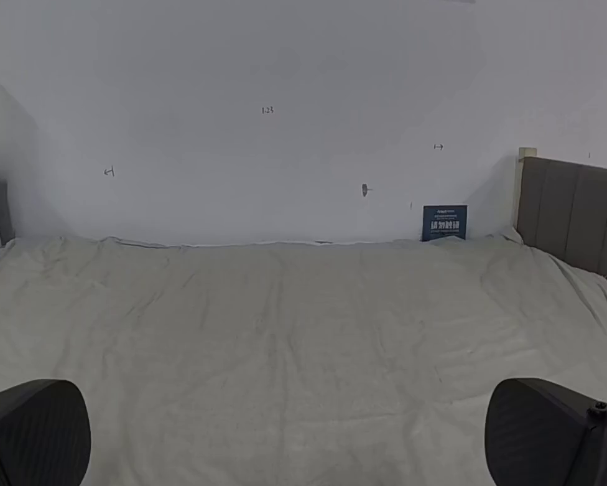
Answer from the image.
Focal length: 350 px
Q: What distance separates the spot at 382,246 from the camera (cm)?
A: Around 116.1 cm.
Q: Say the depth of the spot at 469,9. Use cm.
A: The camera is 102.5 cm from the spot at 469,9.
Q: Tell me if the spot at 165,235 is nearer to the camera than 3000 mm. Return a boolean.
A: True
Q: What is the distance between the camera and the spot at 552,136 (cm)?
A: 114.7 cm or so.
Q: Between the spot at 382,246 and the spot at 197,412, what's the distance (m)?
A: Looks like 0.854 m.
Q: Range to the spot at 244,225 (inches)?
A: Its depth is about 50.1 in.
